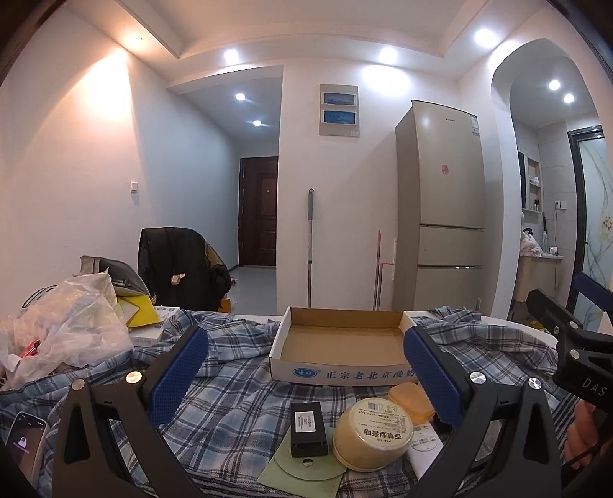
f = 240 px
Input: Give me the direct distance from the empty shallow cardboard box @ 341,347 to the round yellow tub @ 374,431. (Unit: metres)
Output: approximately 0.24m
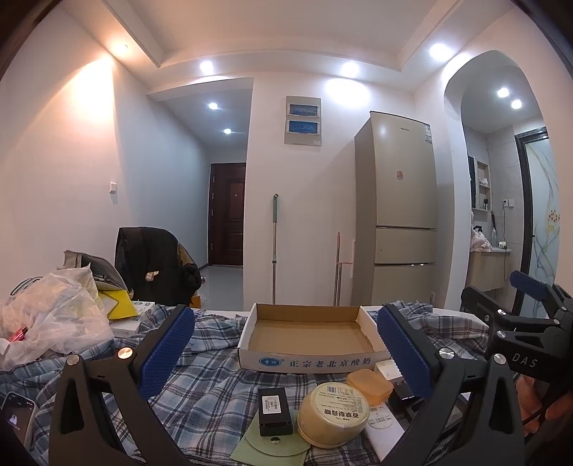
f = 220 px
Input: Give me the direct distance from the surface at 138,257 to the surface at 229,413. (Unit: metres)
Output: approximately 1.42m
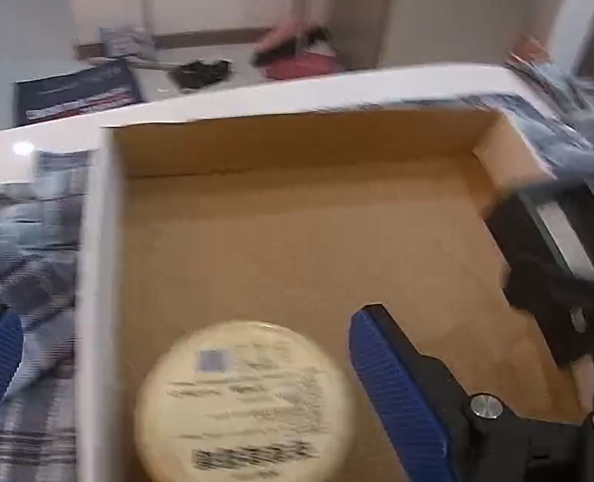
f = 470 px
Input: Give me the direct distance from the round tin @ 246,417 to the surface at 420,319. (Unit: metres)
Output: approximately 0.11m
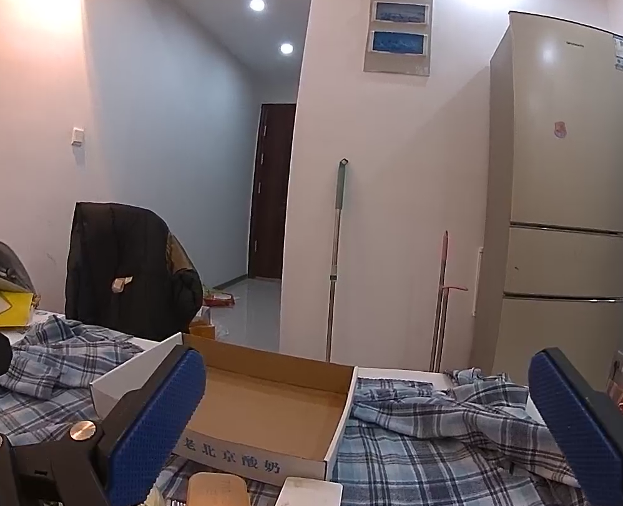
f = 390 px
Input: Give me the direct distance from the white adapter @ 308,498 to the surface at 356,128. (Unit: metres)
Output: approximately 1.71m
